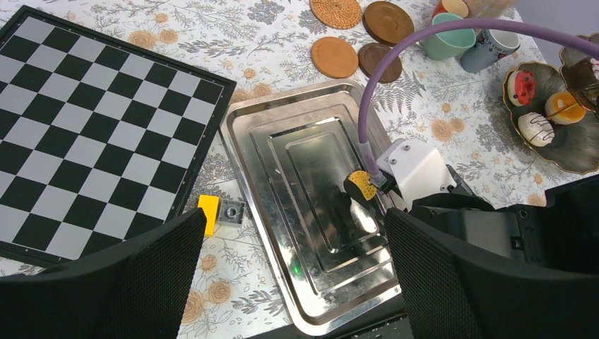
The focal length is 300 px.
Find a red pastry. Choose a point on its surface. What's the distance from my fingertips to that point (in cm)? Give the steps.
Where the fingertips would meet: pixel (296, 211), depth: about 14.9 cm
Red pastry: pixel (520, 81), depth: about 57.5 cm
Forward = object depth - fingertip depth = 57.5 - 14.9 = 42.6 cm
Right of the fingertips: about 42.4 cm
Down from the fingertips: about -19.3 cm
Total distance = sqrt(forward^2 + right^2 + down^2) = sqrt(42.6^2 + 42.4^2 + (-19.3)^2) = 63.1 cm
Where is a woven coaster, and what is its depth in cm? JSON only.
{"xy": [333, 17], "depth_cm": 58.7}
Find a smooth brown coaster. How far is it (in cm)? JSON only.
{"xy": [333, 54], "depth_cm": 55.2}
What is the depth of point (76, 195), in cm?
36.2
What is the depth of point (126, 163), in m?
0.388
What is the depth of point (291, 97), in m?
0.497
